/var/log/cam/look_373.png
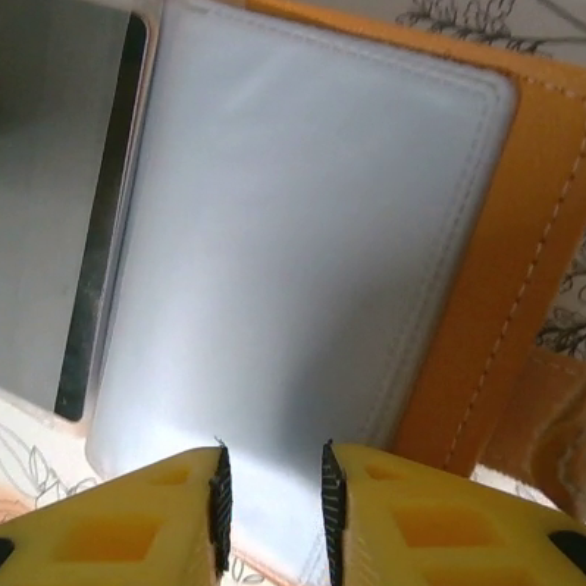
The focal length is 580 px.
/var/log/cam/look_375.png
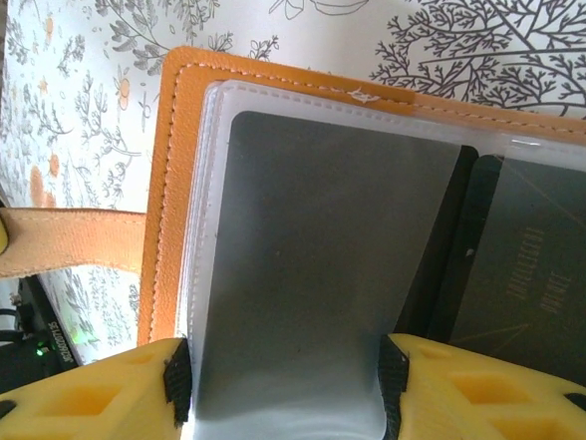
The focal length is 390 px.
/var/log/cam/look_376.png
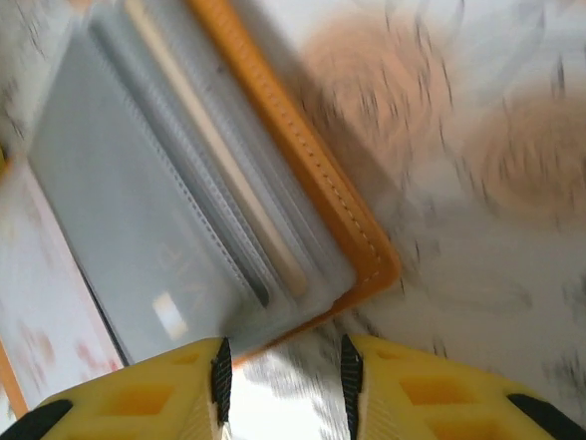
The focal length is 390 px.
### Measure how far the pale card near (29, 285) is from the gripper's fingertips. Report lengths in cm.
10.6

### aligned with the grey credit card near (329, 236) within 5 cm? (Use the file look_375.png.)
yes

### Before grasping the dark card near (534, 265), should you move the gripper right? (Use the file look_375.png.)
yes

